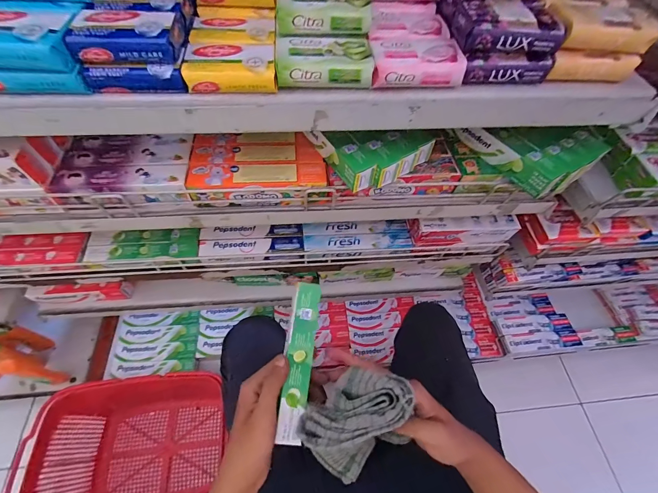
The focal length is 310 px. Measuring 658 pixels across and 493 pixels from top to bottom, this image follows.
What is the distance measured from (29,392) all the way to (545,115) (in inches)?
47.05

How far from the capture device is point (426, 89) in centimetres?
28.3

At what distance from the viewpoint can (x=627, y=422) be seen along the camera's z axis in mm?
1146

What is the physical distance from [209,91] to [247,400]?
11.62 inches

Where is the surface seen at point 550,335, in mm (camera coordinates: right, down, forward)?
(593, 238, 831)

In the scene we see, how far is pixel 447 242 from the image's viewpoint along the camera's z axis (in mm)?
510

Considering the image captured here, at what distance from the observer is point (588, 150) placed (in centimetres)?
36.4

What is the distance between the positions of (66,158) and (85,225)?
0.263 feet

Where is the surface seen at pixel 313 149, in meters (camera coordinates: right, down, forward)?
(-0.020, -0.122, 0.390)

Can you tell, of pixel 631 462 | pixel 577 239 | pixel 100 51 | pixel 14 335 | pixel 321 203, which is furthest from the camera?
pixel 631 462

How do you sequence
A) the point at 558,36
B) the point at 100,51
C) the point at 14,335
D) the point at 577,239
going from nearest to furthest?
the point at 100,51 < the point at 558,36 < the point at 577,239 < the point at 14,335

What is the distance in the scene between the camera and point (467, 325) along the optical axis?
0.880 meters

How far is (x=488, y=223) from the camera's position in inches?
19.27

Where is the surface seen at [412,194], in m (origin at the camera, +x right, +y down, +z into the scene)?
(0.107, -0.067, 0.397)

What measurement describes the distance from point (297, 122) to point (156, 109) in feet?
0.394

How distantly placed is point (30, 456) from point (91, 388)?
0.166m

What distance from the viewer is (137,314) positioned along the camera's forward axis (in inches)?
33.18

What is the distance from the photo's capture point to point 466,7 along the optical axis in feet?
0.878

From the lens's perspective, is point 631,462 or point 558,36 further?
point 631,462

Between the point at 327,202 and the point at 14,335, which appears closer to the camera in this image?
the point at 327,202

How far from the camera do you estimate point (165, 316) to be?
0.852 meters

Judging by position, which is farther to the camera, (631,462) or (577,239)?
(631,462)

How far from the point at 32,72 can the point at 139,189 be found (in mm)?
138
